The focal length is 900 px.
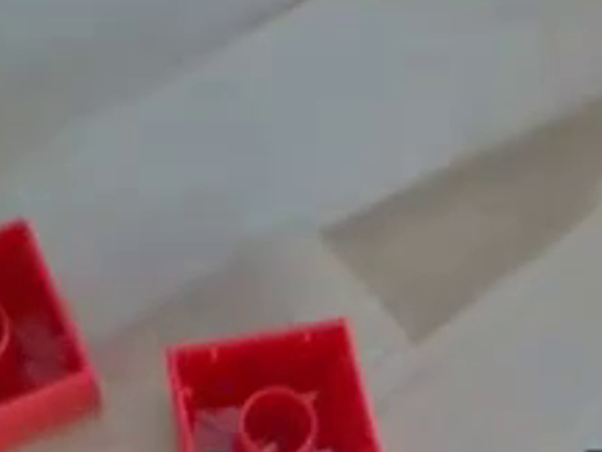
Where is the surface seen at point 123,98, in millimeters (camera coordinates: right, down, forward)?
(-38, -27, 202)

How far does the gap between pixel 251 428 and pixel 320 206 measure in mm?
60

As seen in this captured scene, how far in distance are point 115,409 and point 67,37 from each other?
0.088 meters

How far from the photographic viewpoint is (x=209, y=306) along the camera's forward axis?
179 mm

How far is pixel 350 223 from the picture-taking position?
19.3 centimetres

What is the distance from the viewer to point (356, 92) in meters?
0.210

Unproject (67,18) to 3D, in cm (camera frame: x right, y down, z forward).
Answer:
(-5.2, -4.6, 21.1)

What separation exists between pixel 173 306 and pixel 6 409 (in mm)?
44

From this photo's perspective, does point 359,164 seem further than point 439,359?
Yes

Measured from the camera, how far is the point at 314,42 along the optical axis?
21.6 centimetres

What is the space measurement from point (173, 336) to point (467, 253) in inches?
2.53

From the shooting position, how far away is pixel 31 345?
0.153 m

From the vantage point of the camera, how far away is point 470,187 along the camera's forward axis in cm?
20.1

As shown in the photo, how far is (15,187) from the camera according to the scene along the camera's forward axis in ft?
0.616

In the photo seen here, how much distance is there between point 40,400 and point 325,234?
7.1cm

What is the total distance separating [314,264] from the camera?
0.187 m

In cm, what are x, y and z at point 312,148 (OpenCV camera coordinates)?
(0.3, -1.6, 20.1)

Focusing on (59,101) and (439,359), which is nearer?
(439,359)

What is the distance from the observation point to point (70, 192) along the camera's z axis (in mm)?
189

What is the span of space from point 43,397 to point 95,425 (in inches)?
0.86
